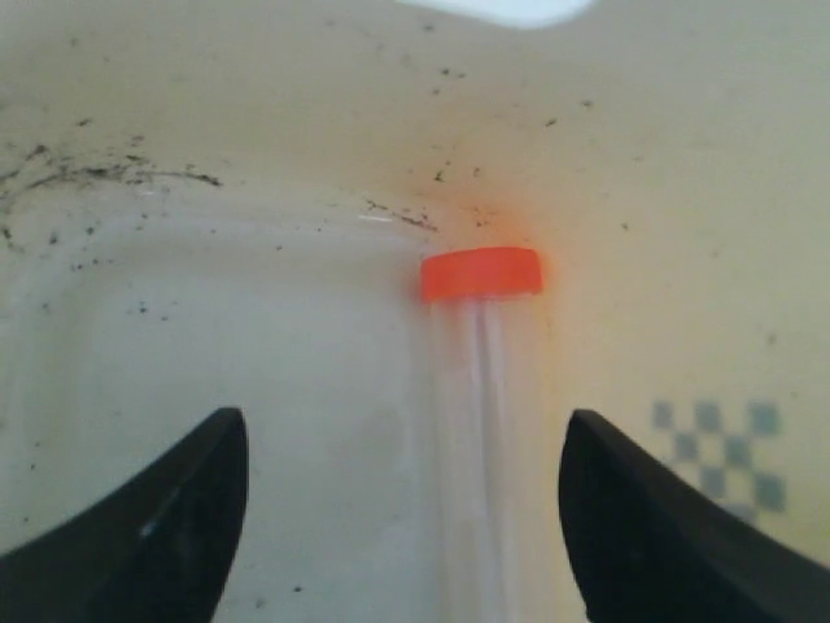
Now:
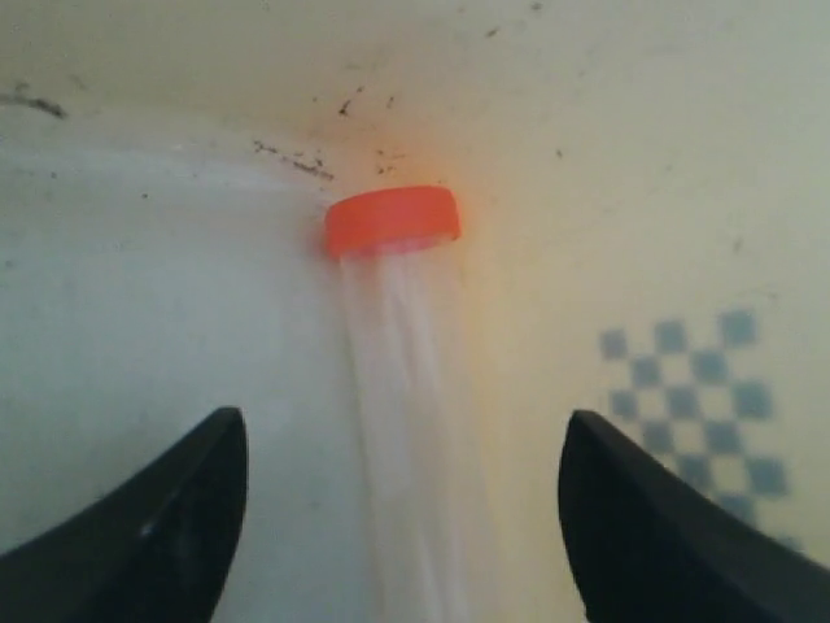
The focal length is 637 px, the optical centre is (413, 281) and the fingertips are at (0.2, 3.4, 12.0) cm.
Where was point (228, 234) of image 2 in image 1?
[344, 279]
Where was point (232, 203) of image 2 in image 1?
[351, 253]
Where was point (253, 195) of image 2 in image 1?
[368, 247]
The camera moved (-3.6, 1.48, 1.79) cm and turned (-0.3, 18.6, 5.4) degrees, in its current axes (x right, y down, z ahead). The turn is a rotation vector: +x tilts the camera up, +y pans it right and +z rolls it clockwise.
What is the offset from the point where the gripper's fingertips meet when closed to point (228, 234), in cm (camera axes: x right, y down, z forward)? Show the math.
In image 1: (344, 279)
Lens distortion: small
Corrected for the turn = (344, 279) rotated by (0.3, -18.6, -5.4) degrees = (119, 293)
Shift in x = 119 - 228 = -109 px
Pixels from centre = 119 - 413 = -294 px
Depth = (focal length * move right - pixels from centre * move ahead) / shift = (637 * (-3.6) - (-294) * 1.79) / (-109) = (-2293.2 - (-526.26)) / (-109) = -1766.94 / (-109) = 16.2 cm
Right of the camera = (x - centre x) * depth / focal length = (228 - 413) * 16.2 / 637 = -4.7 cm
Down from the camera = (y - centre y) * depth / focal length = (234 - 281) * 16.2 / 637 = -1.2 cm
Offset = (right, down, depth) - fingertips = (-4.7, -1.2, 16.2) - (0.2, 3.4, 12.0) = (-4.9, -4.6, 4.2) cm
Between the fingers? no
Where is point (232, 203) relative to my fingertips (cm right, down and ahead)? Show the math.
In image 1: (351, 253)
Lens distortion: small
Corrected for the turn = (351, 253) rotated by (0.3, -18.6, -5.4) degrees = (125, 264)
Shift in x = 125 - 232 = -107 px
Pixels from centre = 125 - 413 = -288 px
Depth = (focal length * move right - pixels from centre * move ahead) / shift = (637 * (-3.6) - (-288) * 1.79) / (-107) = (-2293.2 - (-515.52)) / (-107) = -1777.68 / (-107) = 16.6 cm
Right of the camera = (x - centre x) * depth / focal length = (232 - 413) * 16.6 / 637 = -4.7 cm
Down from the camera = (y - centre y) * depth / focal length = (203 - 281) * 16.6 / 637 = -2.0 cm
Offset = (right, down, depth) - fingertips = (-4.7, -2.0, 16.6) - (0.2, 3.4, 12.0) = (-4.9, -5.4, 4.6) cm
Between the fingers? no
